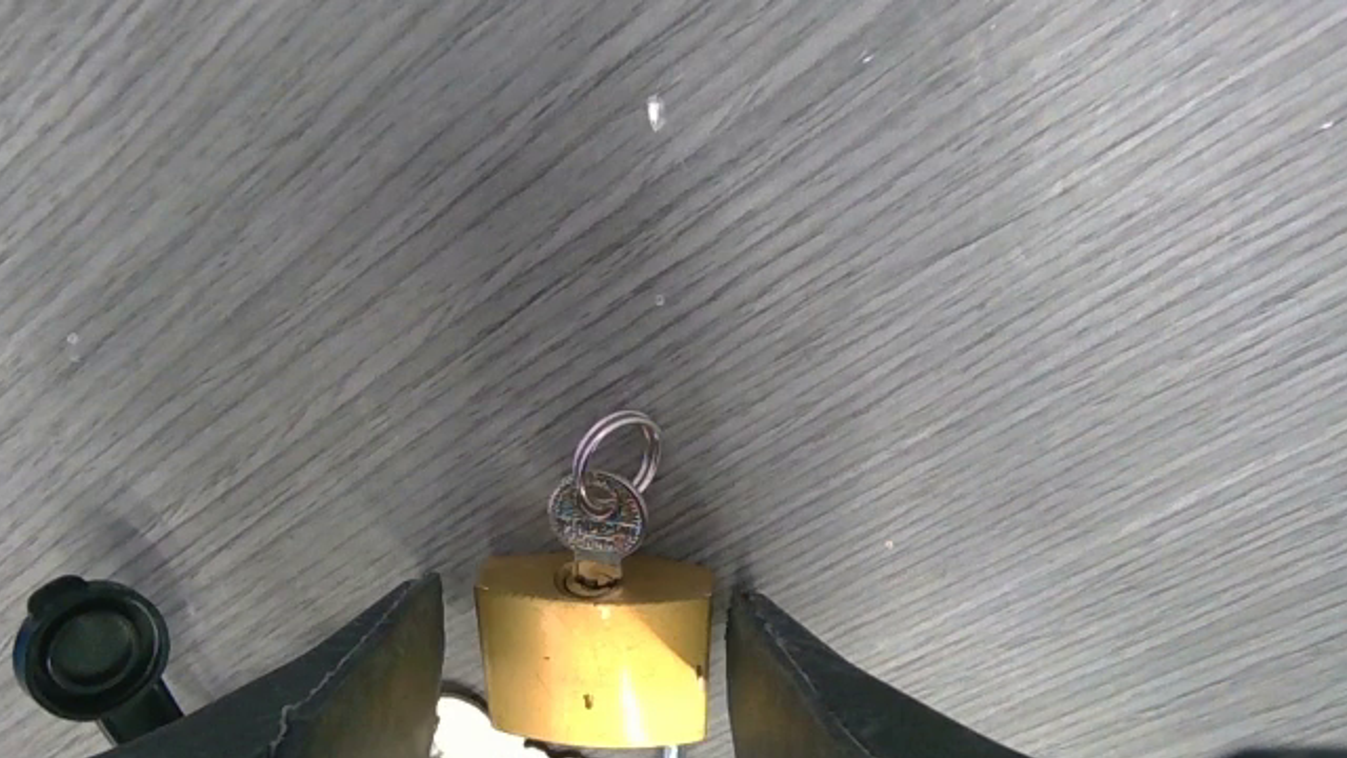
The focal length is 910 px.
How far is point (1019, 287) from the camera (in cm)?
12.3
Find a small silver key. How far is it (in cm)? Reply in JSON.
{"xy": [474, 752], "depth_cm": 16.8}
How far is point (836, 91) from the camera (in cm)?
11.3
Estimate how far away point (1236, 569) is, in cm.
14.1
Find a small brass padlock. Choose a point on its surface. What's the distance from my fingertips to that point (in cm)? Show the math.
Where the fingertips would meet: at (575, 611), depth ≈ 14.9 cm
Small brass padlock: at (592, 615), depth ≈ 13.4 cm
Forward = object depth - fingertip depth = 13.4 - 14.9 = -1.5 cm
Right of the fingertips ≈ 0.3 cm
Down from the fingertips ≈ -0.1 cm
Straight-line distance = sqrt(forward^2 + right^2 + down^2) = sqrt((-1.5)^2 + 0.3^2 + (-0.1)^2) = 1.5 cm
